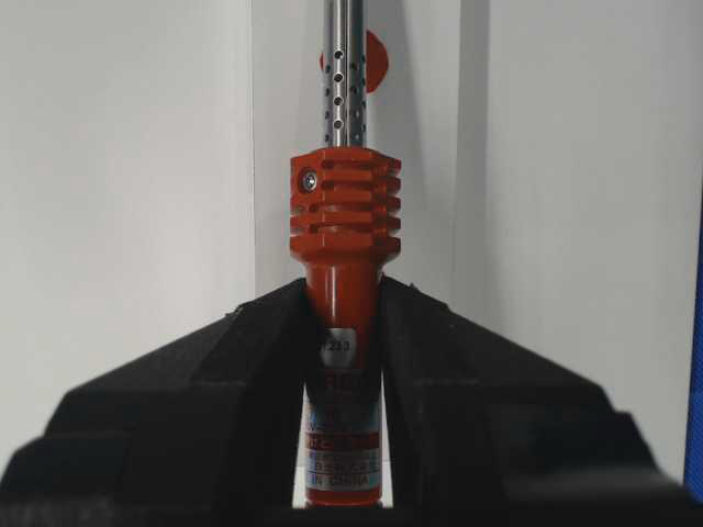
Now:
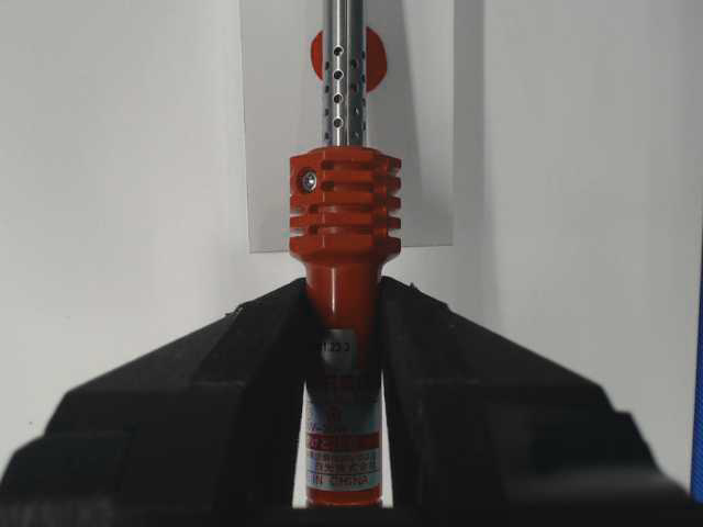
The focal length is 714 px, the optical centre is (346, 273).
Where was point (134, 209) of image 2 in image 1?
hidden
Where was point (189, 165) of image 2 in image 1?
hidden
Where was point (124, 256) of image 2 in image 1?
hidden
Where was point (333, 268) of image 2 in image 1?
moved
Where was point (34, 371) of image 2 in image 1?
out of view
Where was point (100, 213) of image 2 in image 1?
hidden
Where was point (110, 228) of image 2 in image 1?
hidden
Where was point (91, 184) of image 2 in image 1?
hidden
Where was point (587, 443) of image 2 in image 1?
on the gripper
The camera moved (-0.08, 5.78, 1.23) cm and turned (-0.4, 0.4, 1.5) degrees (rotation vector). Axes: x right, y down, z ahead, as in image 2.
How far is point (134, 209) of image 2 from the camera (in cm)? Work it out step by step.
Same point in image 1: hidden, so can't triangulate
Depth by eye ≈ 19.6 cm
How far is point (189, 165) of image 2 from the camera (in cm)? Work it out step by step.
Same point in image 1: hidden, so can't triangulate
Depth by eye ≈ 19.6 cm
